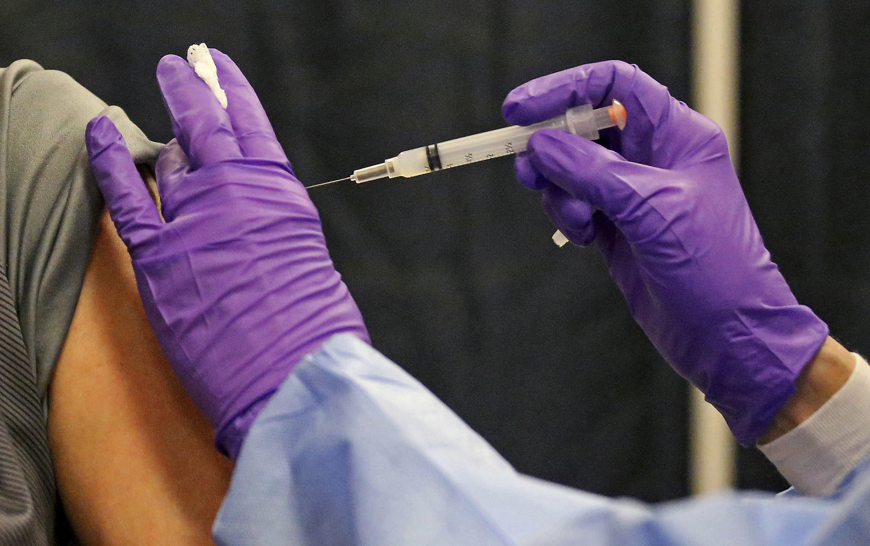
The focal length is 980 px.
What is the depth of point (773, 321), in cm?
52.2
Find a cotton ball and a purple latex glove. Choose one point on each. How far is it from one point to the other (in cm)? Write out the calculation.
Cotton ball: pixel (205, 69), depth ≈ 49.8 cm
Purple latex glove: pixel (225, 248), depth ≈ 46.2 cm
Difference in the image plane ≈ 9.4 cm
Depth difference = 49.8 - 46.2 = 3.6 cm
Straight-line distance = sqrt(difference in the image plane^2 + depth difference^2) = sqrt(9.4^2 + 3.6^2) = 10.1 cm
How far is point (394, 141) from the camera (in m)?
0.665
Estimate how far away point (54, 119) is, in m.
0.486
